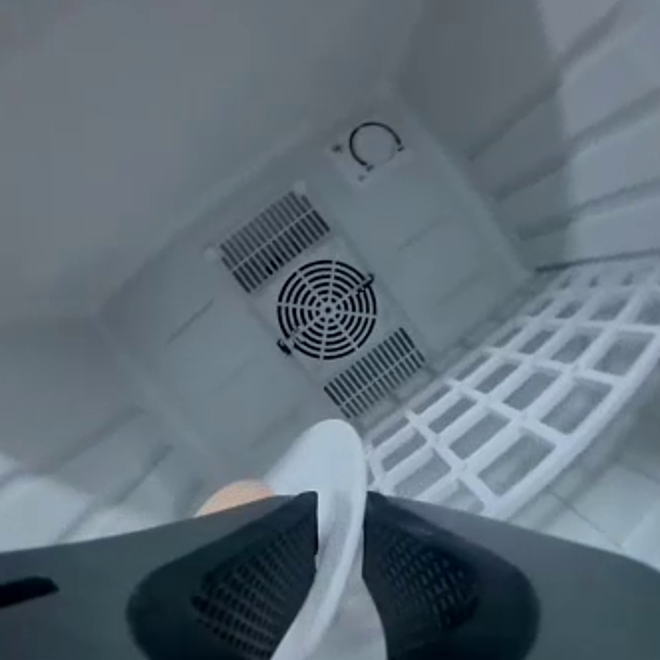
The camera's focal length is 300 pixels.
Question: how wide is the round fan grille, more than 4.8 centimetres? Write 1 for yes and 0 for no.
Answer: 1

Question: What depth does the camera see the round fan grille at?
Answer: around 24.4 centimetres

